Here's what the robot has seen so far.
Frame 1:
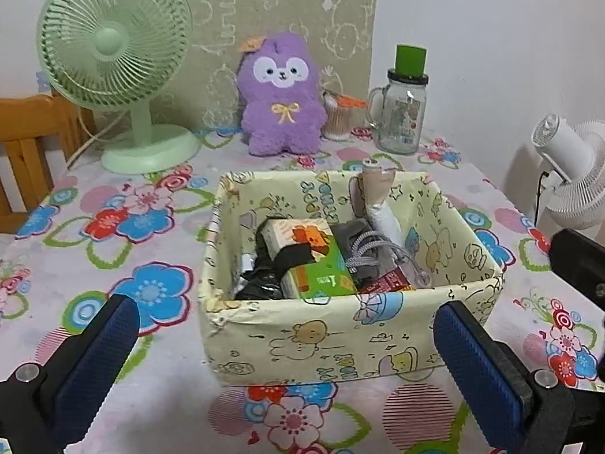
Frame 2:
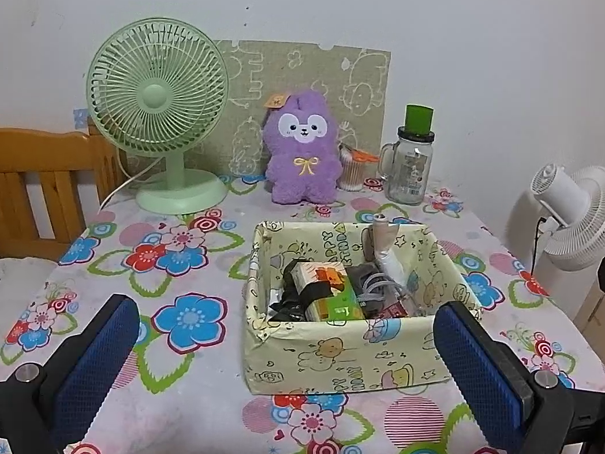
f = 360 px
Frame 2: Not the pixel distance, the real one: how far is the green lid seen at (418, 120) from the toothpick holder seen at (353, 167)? 16.1 cm.
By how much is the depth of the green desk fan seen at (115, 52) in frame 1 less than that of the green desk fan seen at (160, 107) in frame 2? 9.2 cm.
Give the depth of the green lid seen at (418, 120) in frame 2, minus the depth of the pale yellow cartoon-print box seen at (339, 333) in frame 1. 41.5 cm.
